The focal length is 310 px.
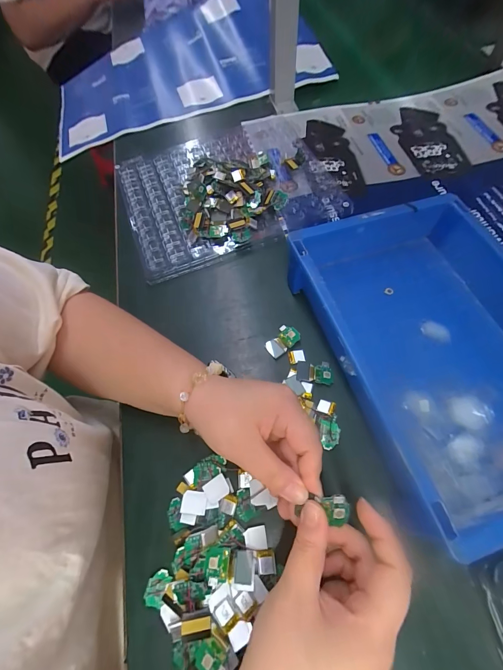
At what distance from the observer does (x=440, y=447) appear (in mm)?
273

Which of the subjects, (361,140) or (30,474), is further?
(361,140)

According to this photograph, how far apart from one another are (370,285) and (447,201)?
0.127 meters

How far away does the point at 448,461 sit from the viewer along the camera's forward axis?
0.268 metres

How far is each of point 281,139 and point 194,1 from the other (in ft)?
1.640

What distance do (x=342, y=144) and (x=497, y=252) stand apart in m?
0.325

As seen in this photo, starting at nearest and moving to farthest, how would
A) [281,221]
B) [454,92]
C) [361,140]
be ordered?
[281,221], [361,140], [454,92]

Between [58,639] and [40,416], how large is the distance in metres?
0.128

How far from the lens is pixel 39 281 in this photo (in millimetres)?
275

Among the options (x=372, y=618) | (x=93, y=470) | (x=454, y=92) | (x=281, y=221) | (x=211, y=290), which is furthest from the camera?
(x=454, y=92)

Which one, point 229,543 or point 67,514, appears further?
point 229,543

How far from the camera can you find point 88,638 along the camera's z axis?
0.201 meters

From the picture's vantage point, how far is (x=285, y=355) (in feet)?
1.103

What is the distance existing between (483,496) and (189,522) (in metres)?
0.251

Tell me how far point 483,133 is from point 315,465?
0.636 metres

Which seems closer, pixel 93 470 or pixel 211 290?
pixel 93 470

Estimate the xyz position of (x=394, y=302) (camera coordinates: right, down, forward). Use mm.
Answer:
(164, -37, 350)

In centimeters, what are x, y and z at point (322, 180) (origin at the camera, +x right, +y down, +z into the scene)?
(10.7, -23.2, 45.9)

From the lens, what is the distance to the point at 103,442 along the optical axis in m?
0.277

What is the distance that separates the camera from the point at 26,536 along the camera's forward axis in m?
0.170

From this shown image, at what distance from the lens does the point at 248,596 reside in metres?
0.236

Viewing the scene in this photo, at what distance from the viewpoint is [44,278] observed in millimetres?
278

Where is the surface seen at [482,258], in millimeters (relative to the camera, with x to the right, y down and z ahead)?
(263, -88, 348)
